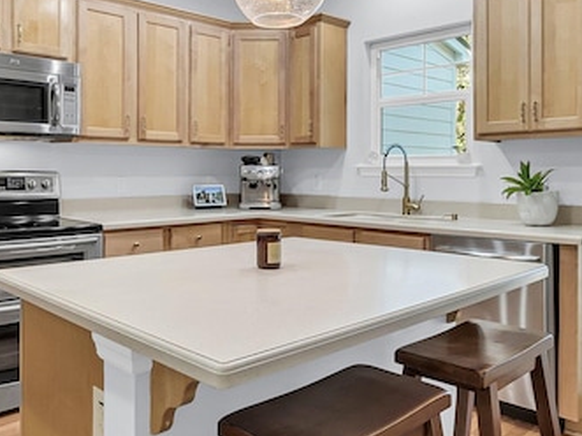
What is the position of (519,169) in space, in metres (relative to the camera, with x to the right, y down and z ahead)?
(1.33, -0.29, 3.55)

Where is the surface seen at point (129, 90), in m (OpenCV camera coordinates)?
(-1.08, -0.85, 3.71)

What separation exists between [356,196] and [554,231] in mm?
1661

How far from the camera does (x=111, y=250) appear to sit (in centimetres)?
330

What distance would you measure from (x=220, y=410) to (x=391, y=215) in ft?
9.38

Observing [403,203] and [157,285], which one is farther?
[403,203]

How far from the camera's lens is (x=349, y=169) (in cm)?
449

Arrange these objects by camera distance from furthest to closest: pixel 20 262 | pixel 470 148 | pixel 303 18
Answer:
pixel 470 148 → pixel 20 262 → pixel 303 18

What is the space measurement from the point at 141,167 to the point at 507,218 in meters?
2.47

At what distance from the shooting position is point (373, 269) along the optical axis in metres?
1.86

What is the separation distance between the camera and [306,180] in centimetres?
479

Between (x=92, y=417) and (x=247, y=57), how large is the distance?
338 centimetres

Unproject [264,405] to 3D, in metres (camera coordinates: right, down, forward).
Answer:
(-0.06, 0.40, 1.26)

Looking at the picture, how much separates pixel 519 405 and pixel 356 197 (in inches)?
74.0

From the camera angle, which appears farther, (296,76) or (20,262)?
(296,76)

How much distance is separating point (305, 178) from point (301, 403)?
361cm

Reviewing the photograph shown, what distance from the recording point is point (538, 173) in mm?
3459

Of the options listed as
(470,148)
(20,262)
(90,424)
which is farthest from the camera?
(470,148)

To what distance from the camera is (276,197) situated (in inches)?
184

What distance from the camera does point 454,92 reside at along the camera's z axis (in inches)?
157

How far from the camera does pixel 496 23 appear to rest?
3.30m

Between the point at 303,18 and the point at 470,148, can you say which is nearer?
the point at 303,18

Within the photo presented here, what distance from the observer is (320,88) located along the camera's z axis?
424 cm
